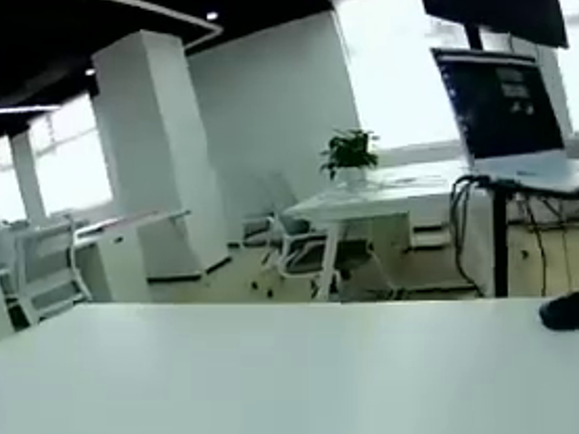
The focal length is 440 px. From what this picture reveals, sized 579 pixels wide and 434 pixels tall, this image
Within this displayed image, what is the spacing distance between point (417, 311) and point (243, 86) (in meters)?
4.748

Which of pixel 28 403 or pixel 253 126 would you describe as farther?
pixel 253 126

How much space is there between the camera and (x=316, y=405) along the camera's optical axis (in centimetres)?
44.4

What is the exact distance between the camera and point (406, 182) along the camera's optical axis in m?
2.518

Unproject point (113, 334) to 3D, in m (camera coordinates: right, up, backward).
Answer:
(-0.320, -0.218, -0.748)

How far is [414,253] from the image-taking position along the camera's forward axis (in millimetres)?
3840

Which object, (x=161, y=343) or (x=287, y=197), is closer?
(x=161, y=343)

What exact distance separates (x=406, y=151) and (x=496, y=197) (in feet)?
12.460

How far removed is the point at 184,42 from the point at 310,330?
492.8cm

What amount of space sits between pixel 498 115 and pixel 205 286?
10.667ft

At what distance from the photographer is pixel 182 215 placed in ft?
12.434

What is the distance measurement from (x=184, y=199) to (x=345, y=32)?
8.352ft

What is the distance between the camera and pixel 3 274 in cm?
205.7

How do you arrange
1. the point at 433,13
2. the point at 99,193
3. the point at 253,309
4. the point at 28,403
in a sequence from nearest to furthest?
the point at 28,403 < the point at 433,13 < the point at 253,309 < the point at 99,193

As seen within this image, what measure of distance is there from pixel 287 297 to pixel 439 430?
9.318 feet

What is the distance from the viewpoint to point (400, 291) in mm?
2876

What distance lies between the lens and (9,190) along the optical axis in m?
5.022

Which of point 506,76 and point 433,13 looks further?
point 506,76

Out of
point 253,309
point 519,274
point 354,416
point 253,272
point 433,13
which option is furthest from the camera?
point 253,272

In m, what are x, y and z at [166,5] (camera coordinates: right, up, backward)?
(-1.027, 2.058, -3.769)

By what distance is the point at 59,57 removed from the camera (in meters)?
4.176

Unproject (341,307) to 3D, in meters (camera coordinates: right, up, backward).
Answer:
(0.091, -0.148, -0.729)

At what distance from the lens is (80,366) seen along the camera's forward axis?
0.611 metres
